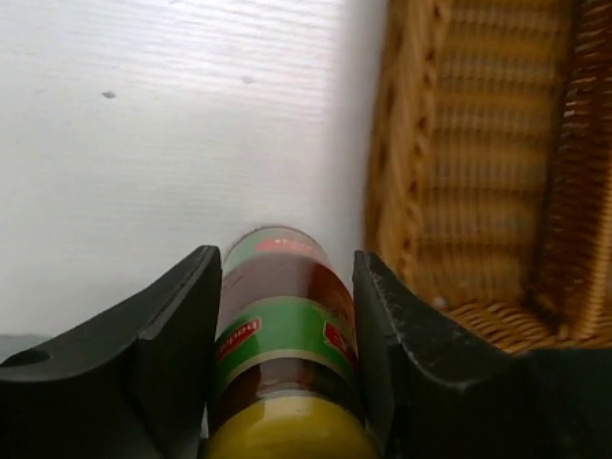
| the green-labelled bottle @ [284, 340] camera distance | 11.3 cm. |
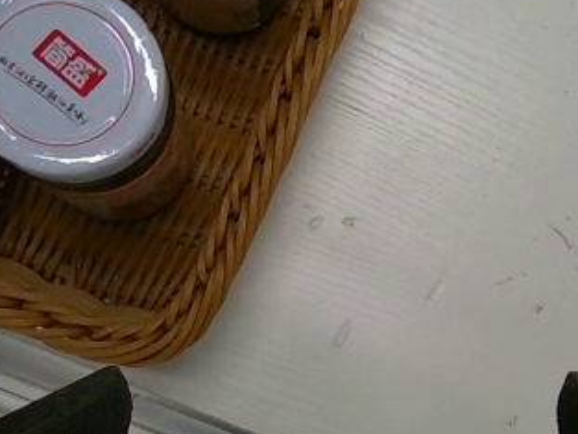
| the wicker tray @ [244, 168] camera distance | 27.6 cm. |
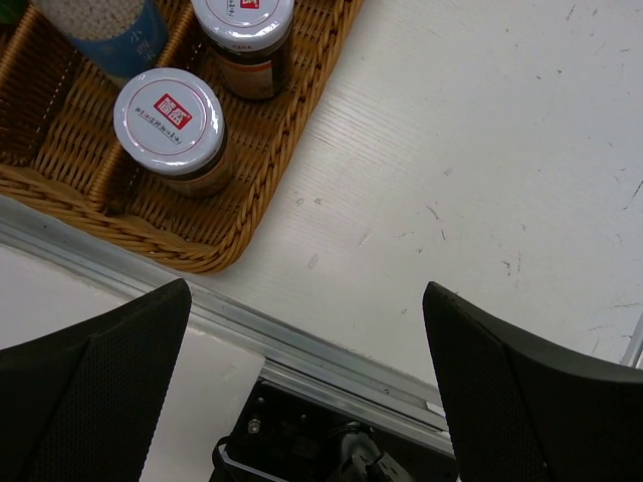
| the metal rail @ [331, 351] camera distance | 34.3 cm. |
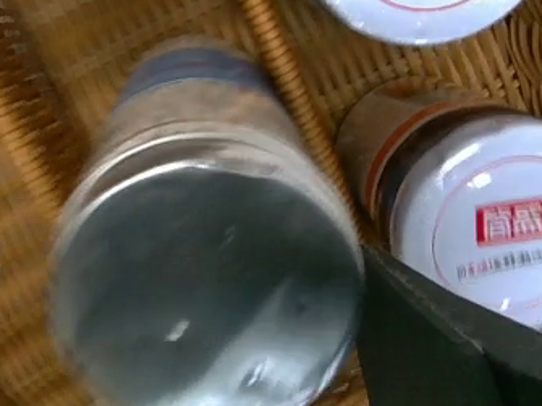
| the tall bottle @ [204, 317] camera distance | 11.3 cm. |
